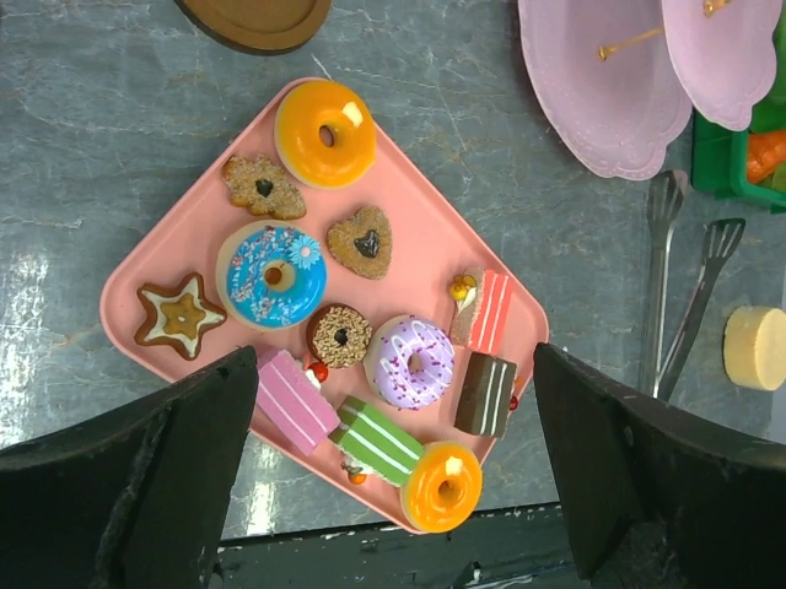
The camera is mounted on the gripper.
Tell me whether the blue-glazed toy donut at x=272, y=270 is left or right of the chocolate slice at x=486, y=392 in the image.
left
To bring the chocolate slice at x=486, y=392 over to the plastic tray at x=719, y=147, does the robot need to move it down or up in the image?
up
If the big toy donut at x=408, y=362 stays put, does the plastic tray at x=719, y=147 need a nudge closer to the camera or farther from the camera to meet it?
closer
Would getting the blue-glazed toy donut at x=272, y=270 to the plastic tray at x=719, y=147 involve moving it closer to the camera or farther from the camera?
farther
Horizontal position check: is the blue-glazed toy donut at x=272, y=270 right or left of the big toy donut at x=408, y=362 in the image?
left
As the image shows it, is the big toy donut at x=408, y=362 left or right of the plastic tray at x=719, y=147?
left
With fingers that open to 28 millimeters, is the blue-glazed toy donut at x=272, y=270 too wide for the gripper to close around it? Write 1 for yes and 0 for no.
1
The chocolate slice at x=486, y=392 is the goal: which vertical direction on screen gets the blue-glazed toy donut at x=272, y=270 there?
down
